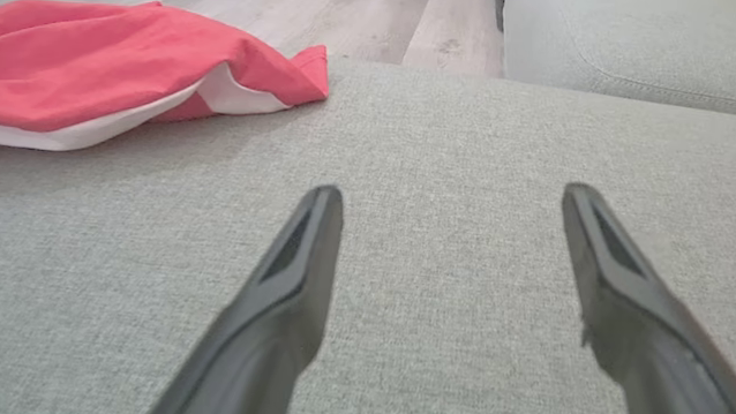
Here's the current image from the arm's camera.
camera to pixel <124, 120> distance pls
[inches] 11.3 in.
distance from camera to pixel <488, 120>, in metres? 0.358 m.
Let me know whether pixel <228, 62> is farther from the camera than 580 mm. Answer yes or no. No.
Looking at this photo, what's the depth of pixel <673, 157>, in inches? 12.9 in.
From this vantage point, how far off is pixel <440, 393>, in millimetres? 193 mm.
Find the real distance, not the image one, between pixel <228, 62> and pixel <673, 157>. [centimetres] 26.7 cm.
